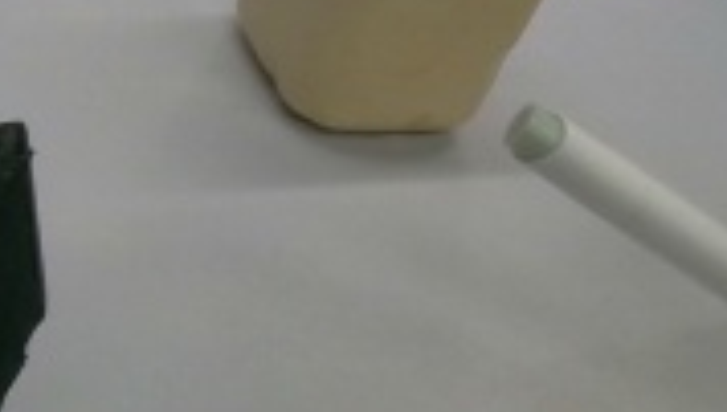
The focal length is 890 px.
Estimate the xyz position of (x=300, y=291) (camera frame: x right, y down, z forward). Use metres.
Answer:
(-0.018, 0.023, 0.249)

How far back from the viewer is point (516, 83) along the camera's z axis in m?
0.389

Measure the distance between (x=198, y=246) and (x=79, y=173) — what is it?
4.0 cm

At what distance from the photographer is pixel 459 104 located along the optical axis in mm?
316

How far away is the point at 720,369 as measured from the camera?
29.5 cm

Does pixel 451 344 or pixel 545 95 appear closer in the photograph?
pixel 451 344

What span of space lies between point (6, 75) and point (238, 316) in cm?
10.9

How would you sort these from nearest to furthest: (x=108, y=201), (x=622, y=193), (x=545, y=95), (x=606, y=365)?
1. (x=622, y=193)
2. (x=108, y=201)
3. (x=606, y=365)
4. (x=545, y=95)

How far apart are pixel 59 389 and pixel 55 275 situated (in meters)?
0.033

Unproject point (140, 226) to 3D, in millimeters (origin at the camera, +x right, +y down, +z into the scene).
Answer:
(-61, 5, 244)

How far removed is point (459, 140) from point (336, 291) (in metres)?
0.106

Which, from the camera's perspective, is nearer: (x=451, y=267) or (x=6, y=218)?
(x=6, y=218)

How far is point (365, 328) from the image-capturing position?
0.248m

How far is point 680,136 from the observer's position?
0.411 m

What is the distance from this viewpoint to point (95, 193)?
0.245m

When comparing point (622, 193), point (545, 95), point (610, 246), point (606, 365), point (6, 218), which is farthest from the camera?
point (545, 95)

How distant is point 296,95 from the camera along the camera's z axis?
294mm

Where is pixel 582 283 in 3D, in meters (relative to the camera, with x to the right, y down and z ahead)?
(0.072, 0.025, 0.300)

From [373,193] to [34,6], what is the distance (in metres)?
0.134

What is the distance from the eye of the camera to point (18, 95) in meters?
0.262

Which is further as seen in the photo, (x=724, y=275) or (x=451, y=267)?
(x=451, y=267)

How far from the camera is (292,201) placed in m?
0.275

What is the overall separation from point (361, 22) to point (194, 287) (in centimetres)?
9.5
